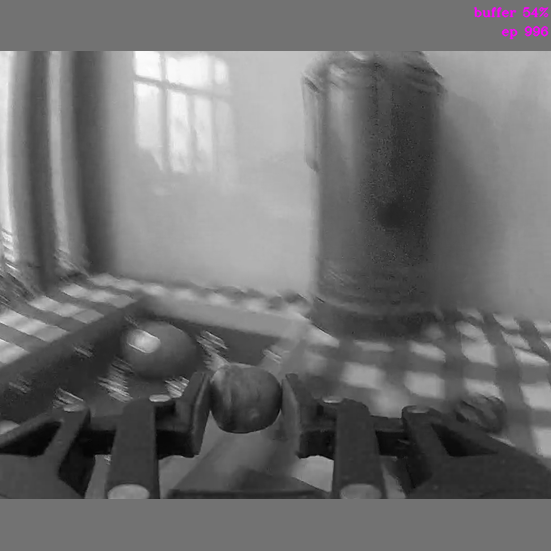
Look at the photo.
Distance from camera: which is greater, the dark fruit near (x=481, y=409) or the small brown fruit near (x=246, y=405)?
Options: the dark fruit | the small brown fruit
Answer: the dark fruit
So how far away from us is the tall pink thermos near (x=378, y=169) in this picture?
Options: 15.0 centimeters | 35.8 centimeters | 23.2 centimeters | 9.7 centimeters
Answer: 35.8 centimeters
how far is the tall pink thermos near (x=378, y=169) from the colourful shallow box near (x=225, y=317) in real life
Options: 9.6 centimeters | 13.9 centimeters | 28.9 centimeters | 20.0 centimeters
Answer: 20.0 centimeters
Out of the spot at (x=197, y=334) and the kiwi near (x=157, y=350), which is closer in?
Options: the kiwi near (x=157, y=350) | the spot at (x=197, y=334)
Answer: the kiwi near (x=157, y=350)
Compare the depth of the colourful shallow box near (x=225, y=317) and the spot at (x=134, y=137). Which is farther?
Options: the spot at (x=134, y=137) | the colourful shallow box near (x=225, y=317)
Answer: the spot at (x=134, y=137)
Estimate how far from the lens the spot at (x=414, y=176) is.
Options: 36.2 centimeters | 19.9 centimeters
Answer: 36.2 centimeters
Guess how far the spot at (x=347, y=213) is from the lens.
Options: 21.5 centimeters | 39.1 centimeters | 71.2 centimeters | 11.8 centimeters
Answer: 39.1 centimeters
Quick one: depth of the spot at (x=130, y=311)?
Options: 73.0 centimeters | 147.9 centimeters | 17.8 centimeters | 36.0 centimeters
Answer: 36.0 centimeters
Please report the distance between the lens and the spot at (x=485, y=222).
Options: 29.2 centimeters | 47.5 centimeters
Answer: 47.5 centimeters
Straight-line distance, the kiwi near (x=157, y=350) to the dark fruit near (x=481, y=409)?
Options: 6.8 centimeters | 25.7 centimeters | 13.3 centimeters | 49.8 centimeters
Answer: 25.7 centimeters
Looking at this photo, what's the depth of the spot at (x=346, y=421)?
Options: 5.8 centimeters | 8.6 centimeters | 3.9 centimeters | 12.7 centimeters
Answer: 8.6 centimeters
